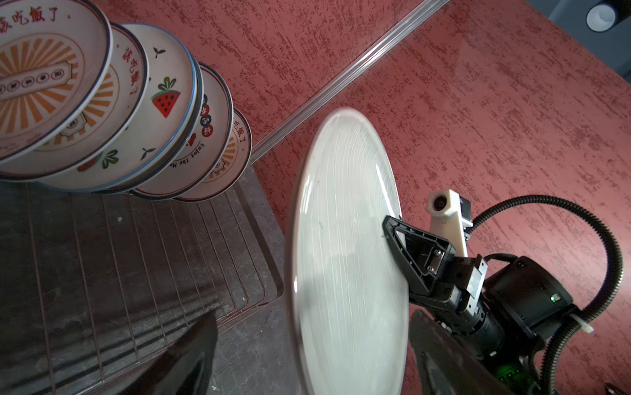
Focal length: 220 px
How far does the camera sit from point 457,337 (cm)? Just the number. 24.9
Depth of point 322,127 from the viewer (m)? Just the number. 0.120
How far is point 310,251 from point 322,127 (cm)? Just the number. 6.2
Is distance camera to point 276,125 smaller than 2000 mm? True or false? true
